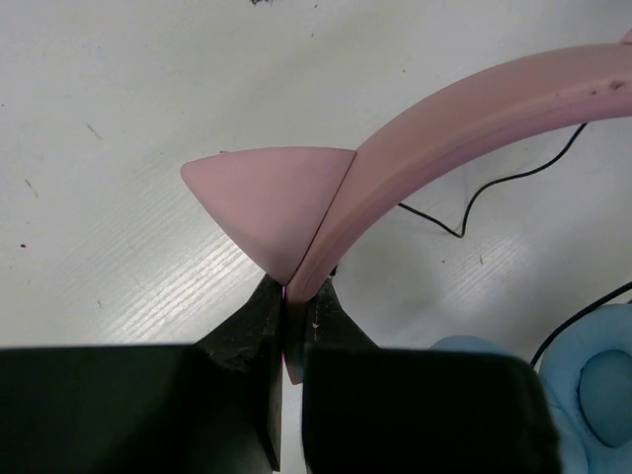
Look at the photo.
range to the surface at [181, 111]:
0.302 meters
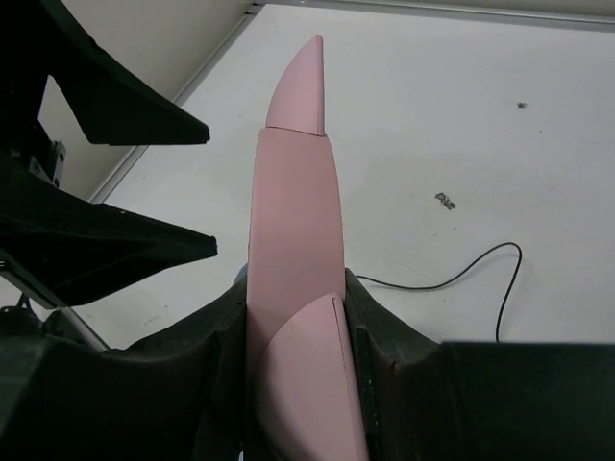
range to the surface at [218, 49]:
0.794 meters
